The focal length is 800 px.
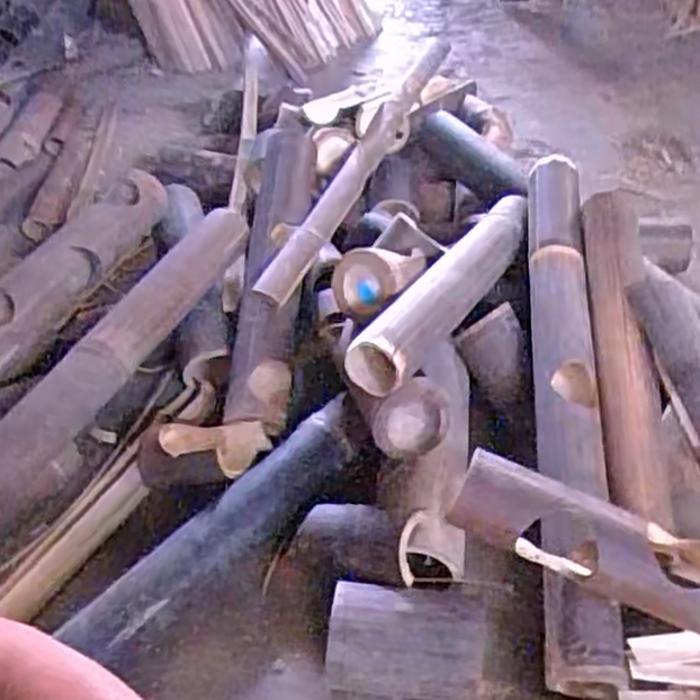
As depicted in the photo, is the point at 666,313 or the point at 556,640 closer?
the point at 556,640

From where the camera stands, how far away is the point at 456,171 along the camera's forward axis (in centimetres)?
121.9

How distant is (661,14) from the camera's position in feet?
6.181

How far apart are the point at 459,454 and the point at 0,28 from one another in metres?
1.822

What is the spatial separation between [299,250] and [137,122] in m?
0.768

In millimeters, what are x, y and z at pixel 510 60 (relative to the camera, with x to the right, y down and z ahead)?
(388, -702, 1921)

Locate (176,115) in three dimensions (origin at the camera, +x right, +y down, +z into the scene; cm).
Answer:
(-36.3, -49.0, 165.0)

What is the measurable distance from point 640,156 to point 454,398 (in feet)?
2.837

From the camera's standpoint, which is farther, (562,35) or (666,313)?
(562,35)

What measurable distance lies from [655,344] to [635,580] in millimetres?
277

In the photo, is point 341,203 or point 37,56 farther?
point 37,56

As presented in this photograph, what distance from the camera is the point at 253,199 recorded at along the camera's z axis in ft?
4.148

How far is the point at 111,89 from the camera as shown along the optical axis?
1.709m

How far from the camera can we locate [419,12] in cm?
205.3

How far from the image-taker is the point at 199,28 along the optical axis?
199.9cm

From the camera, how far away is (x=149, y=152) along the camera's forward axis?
4.938 feet

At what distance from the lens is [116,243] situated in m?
1.018

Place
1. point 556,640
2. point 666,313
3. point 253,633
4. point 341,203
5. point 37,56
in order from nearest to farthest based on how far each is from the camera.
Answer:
point 556,640, point 253,633, point 666,313, point 341,203, point 37,56

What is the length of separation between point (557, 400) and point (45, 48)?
59.70 inches

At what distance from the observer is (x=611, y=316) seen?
2.808ft

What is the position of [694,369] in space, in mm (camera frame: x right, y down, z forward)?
(334, 19, 774)

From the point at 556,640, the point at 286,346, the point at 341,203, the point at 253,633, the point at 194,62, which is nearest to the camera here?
the point at 556,640

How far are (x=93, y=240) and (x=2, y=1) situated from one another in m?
1.378
